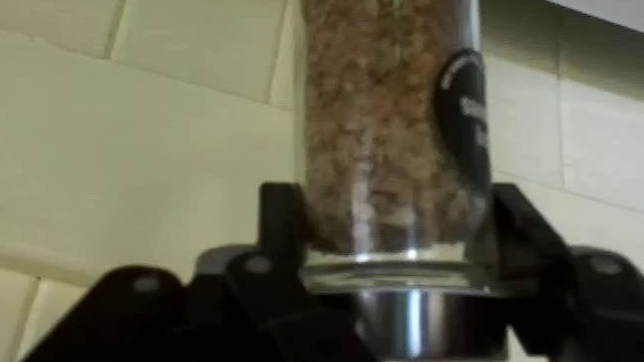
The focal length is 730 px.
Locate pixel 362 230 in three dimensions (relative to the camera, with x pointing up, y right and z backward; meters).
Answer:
(-0.010, 0.008, -0.144)

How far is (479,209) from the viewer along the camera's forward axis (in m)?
0.149

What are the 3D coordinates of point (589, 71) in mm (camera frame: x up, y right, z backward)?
(64, 154, -441)

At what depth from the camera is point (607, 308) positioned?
113 mm

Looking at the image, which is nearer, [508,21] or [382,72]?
[382,72]

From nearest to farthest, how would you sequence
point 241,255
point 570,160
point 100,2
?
1. point 241,255
2. point 100,2
3. point 570,160

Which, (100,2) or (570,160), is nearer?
(100,2)

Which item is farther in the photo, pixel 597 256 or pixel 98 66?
pixel 98 66

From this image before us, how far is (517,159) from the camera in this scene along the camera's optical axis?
1.321ft

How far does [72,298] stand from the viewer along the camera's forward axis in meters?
0.292

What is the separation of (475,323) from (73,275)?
0.196 metres

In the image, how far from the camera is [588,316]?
110mm

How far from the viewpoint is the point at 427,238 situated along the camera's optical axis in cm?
14.2

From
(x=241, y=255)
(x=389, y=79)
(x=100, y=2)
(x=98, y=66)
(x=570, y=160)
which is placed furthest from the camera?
(x=570, y=160)

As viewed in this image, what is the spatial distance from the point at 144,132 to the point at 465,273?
205 mm

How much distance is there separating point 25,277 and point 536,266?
219 mm

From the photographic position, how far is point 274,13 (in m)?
0.383

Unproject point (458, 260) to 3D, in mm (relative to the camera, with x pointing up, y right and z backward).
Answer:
(-15, 25, -142)

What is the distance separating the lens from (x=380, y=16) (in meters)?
0.153

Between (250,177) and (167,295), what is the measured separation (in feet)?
0.695

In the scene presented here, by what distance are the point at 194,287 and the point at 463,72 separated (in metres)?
0.071

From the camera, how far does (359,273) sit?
0.141 metres

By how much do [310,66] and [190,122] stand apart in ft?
0.566
